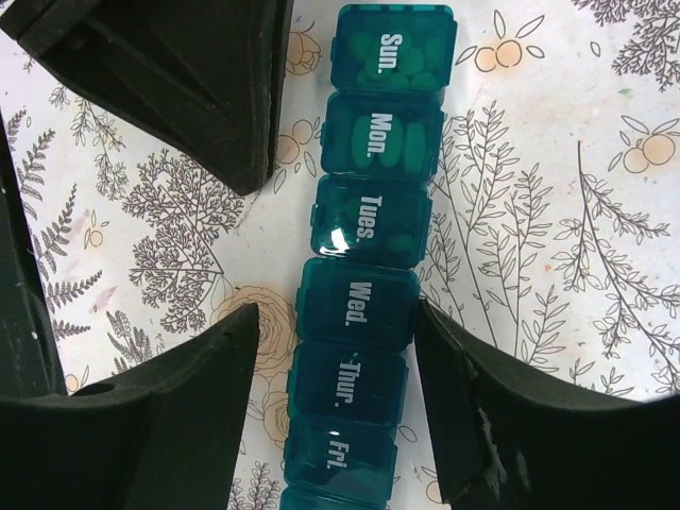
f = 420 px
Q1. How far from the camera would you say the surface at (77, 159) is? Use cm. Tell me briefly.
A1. Along the camera's viewing axis, the surface at (77, 159) is 19.6 centimetres out.

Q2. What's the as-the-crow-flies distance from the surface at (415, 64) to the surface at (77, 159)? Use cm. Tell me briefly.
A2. The Euclidean distance from the surface at (415, 64) to the surface at (77, 159) measures 16.2 centimetres.

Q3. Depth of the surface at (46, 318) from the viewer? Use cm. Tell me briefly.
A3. Measured from the camera, the surface at (46, 318) is 20.8 centimetres away.

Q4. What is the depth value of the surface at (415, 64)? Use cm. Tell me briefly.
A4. The surface at (415, 64) has a depth from the camera of 13.5 centimetres.

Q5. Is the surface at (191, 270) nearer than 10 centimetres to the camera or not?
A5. Nope

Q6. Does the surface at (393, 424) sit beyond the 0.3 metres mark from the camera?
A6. Nope

